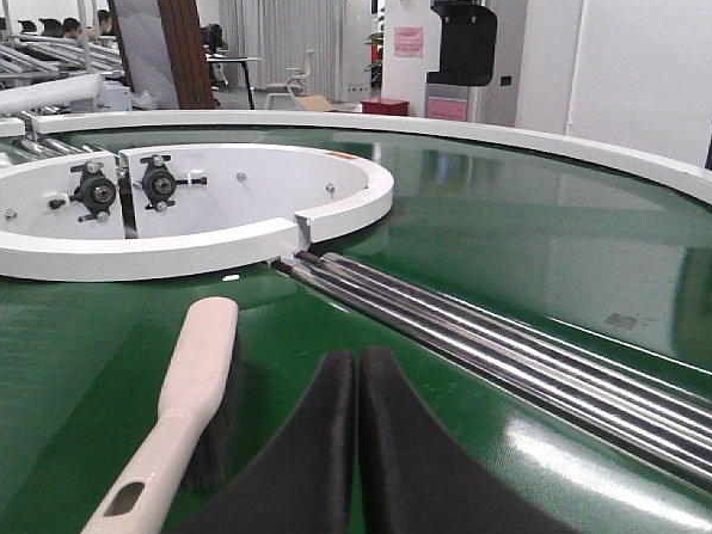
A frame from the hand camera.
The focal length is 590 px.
Let me know whether the surface at (31, 250) is farther from the camera than 1000 millimeters.
no
Tell me the distance from the camera to the surface at (171, 123). In mm, please.
1605 millimeters
What's the camera's distance to the surface at (251, 482)? In mm, please.
77 millimeters
Checking: how far is the surface at (139, 153) from my camera right now? In mm, please.
1077 millimeters
How far off is the surface at (31, 250) from the surface at (75, 446)? In mm, please.
299 millimeters
Find the depth of the surface at (597, 325). In mm, please.
550 millimeters
